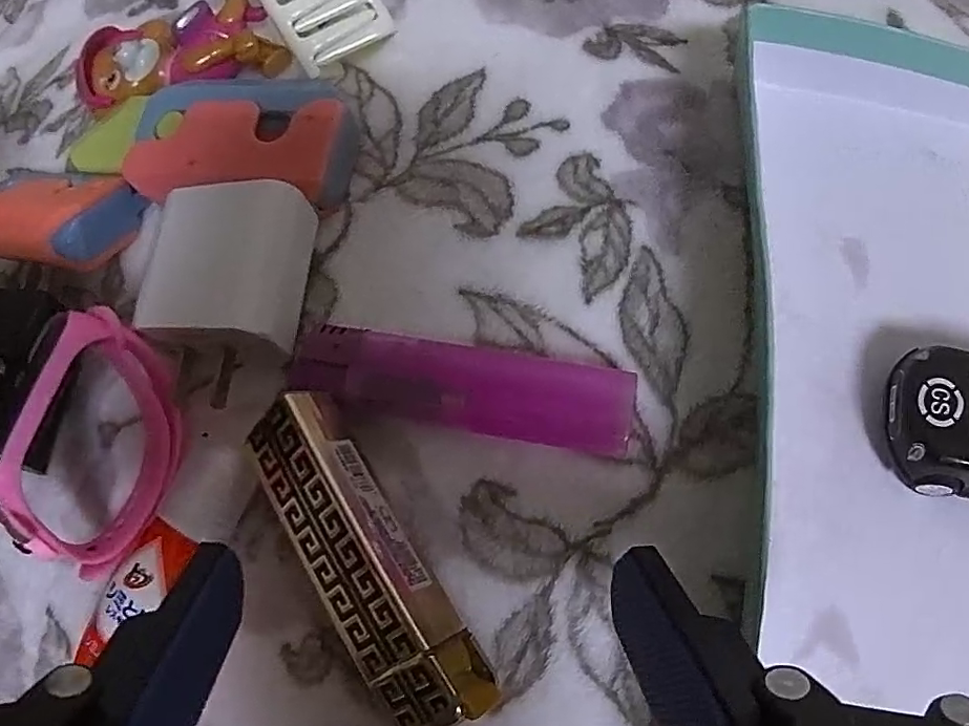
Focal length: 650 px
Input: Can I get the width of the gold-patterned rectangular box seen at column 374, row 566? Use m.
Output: 0.023
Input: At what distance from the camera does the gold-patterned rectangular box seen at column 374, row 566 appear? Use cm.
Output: 12.6
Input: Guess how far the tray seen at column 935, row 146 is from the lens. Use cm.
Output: 14.4
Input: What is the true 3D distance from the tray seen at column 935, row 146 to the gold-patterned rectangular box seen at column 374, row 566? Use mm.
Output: 203
